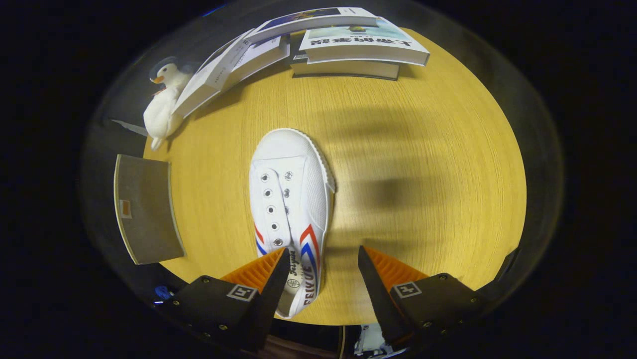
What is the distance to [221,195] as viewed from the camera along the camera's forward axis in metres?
0.215

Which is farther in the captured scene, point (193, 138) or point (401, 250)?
point (193, 138)

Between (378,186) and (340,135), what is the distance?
3.19 inches

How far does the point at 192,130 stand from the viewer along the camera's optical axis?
24.6cm

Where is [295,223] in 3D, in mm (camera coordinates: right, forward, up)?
(-26, 150, -41)

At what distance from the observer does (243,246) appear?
8.06 inches

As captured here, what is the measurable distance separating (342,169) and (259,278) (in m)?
0.148

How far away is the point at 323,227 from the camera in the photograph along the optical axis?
0.156 meters

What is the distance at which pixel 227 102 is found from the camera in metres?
0.227

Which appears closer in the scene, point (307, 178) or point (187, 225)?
point (307, 178)

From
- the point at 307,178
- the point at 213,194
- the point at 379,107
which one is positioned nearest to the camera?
the point at 307,178

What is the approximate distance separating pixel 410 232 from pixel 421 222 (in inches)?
0.72

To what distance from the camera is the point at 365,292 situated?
0.169 metres

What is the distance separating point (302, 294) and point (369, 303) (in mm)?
107

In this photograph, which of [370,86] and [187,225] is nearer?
[370,86]

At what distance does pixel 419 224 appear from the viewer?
16.2cm

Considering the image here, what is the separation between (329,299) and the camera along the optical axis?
17.7 cm

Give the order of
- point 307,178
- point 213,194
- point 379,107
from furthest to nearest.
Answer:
point 213,194 → point 379,107 → point 307,178

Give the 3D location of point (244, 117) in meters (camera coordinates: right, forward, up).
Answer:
(-0.125, 0.215, 0.124)

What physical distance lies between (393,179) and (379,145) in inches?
1.84

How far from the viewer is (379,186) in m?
0.174

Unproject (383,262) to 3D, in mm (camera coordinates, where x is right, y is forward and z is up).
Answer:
(48, 110, -69)

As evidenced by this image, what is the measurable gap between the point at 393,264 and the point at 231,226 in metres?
0.218
